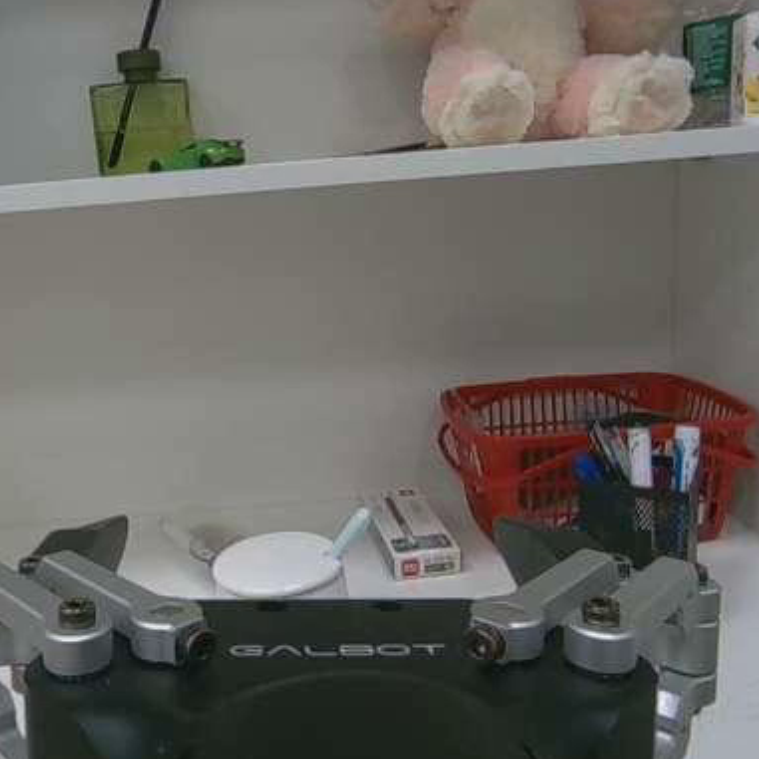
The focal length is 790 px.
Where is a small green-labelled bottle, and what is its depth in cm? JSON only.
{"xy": [160, 130], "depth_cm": 71.8}
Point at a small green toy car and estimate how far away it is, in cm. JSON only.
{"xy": [200, 150], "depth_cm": 57.7}
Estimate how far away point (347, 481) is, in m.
0.831
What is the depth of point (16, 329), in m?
0.797
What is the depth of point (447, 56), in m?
0.601
